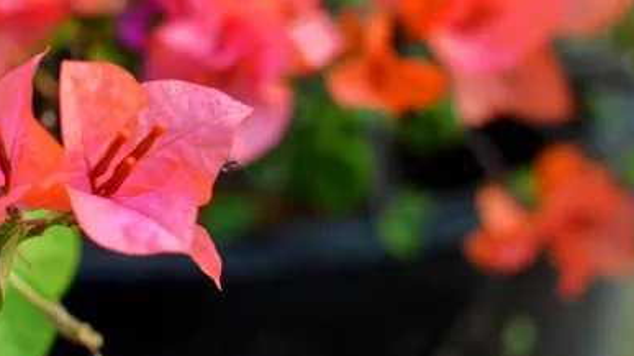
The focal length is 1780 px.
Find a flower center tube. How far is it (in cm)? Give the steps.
Position in the image: (123, 163)
Edge pixels: (92, 189), (163, 123)
Span in pixels = sqrt((163 - 92)^2 + (189 - 123)^2) = 97 px
Actual span ≈ 1.5 cm
Depth = focal length * actual span / span in pixels = 1780 * 1.5 / 97 = 27.5 cm
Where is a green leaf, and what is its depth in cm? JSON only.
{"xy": [20, 319], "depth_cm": 32.7}
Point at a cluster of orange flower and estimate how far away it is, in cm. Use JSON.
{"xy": [484, 10], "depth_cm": 44.9}
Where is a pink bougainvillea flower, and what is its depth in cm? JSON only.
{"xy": [97, 161], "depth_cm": 28.1}
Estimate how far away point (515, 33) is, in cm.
44.5
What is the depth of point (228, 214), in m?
0.56
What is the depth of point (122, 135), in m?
0.27
